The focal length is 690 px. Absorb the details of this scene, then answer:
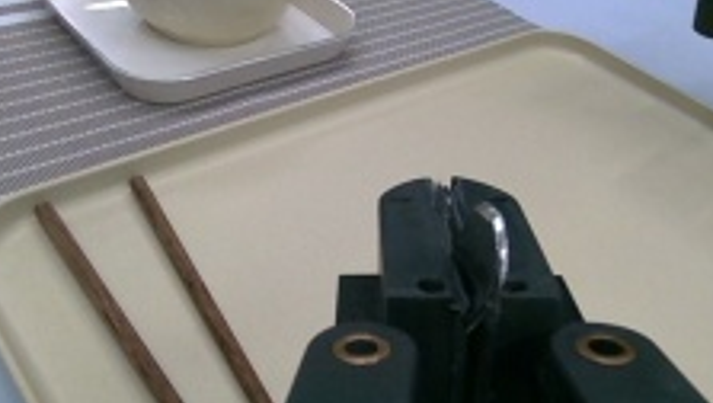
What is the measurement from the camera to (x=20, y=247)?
0.849ft

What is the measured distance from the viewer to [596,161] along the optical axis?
361mm

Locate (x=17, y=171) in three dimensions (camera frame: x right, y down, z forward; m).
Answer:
(-0.143, -0.013, 0.295)

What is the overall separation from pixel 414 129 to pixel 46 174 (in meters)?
0.175

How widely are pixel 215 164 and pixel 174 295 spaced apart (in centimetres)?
7.7

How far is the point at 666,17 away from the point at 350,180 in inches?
13.92

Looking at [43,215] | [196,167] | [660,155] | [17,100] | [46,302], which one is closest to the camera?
[46,302]

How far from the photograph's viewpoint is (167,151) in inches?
11.78

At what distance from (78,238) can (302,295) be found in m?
0.089

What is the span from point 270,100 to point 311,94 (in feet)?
0.080

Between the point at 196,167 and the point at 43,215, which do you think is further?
the point at 196,167

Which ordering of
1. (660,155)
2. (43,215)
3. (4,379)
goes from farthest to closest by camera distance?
1. (660,155)
2. (43,215)
3. (4,379)

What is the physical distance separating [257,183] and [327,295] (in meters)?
0.069

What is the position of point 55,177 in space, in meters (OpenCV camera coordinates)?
(-0.127, -0.010, 0.295)

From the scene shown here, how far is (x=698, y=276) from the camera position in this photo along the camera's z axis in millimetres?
301

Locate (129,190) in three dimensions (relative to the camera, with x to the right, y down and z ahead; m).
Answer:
(-0.095, -0.005, 0.291)

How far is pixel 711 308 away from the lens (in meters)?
0.286

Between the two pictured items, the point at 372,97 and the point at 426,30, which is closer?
the point at 372,97

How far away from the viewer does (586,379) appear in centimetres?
6.8

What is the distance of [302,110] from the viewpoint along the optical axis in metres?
0.339

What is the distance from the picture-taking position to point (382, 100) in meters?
0.370

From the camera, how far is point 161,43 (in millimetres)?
385

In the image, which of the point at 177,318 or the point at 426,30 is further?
the point at 426,30
